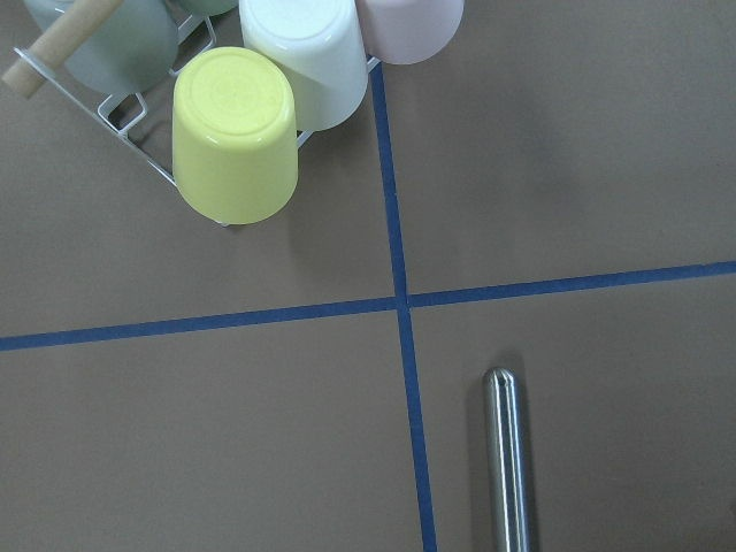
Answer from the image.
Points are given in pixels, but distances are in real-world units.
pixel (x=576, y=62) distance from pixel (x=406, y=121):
14.4 centimetres
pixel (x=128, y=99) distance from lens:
41.5 centimetres
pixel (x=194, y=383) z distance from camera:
39.9 centimetres
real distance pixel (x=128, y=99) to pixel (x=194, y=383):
22.6 centimetres
